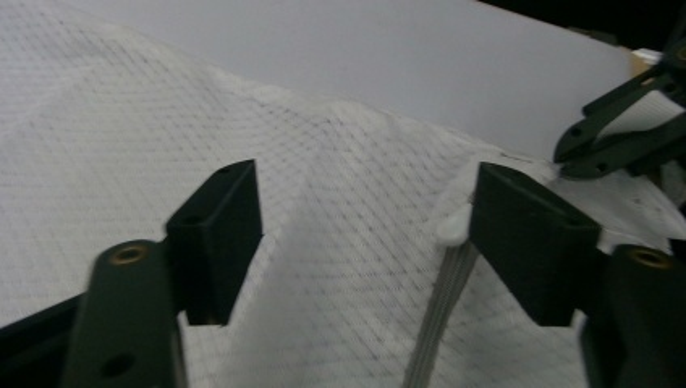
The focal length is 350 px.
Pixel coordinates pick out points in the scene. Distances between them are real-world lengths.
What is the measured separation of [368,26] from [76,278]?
223mm

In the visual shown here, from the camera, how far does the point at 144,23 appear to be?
0.227 m

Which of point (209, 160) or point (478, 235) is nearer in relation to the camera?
point (478, 235)

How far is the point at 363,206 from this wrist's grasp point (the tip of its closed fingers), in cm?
5.0

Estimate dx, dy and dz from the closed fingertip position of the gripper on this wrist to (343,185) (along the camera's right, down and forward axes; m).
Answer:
(-0.010, -0.006, 0.055)

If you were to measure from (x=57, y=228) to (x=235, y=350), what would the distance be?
9.8cm

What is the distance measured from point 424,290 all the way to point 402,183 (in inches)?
1.90

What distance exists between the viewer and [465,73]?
0.234 meters

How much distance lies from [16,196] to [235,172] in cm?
13.8

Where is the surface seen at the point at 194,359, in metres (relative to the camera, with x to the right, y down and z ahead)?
(-0.057, 0.064, 0.135)

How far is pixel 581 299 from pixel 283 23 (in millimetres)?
235

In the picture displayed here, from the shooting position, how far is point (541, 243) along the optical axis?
76 millimetres

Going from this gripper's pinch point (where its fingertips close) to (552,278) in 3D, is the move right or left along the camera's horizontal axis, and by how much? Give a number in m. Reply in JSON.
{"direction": "right", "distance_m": 0.034}

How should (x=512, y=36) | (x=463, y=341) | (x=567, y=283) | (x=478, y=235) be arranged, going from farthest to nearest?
1. (x=512, y=36)
2. (x=463, y=341)
3. (x=478, y=235)
4. (x=567, y=283)

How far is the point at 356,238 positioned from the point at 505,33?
0.206 m

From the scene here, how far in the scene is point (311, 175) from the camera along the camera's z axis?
172 mm

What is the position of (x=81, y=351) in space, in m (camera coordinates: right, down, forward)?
(-0.038, 0.023, 0.050)

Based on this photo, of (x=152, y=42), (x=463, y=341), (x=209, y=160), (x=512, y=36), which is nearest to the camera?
(x=463, y=341)

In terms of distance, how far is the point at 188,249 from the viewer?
0.242 feet

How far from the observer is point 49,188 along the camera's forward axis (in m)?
0.165

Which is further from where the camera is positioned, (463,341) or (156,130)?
(156,130)

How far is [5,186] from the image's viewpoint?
0.163 meters

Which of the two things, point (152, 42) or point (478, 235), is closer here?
point (478, 235)

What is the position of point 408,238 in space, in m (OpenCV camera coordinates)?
(0.029, 0.020, 0.157)

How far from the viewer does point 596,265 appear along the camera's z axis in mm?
71

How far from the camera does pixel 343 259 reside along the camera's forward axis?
158 mm

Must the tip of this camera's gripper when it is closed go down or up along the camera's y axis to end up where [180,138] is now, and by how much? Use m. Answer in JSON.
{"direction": "up", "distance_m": 0.031}
